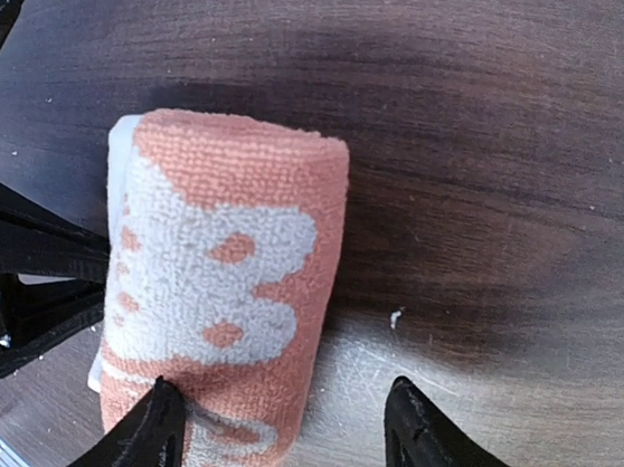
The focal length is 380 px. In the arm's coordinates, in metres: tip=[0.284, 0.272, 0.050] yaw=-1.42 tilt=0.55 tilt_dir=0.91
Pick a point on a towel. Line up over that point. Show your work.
Towel: pixel (227, 203)
Spot straight below the gripper: (286, 394)
Gap right in the image ≈ -0.008 m
Gap up in the image ≈ 0.054 m
Image right, in the arm's axes = (cos(yaw), sin(yaw)) = (cos(-1.42), sin(-1.42)) = (0.150, -0.989)
Image up, in the arm's axes = (-sin(yaw), cos(yaw)) = (0.989, 0.150)
Move = gap right × image right + gap up × image up = -0.008 × (0.150, -0.989) + 0.054 × (0.989, 0.150) = (0.052, 0.016) m
Target = tip + move = (0.284, 0.272) + (0.052, 0.016) = (0.336, 0.288) m
Distance to move = √(0.052² + 0.016²) = 0.054 m
Lined up to begin with (within 0.02 m)? 0.054 ≥ 0.02, so no
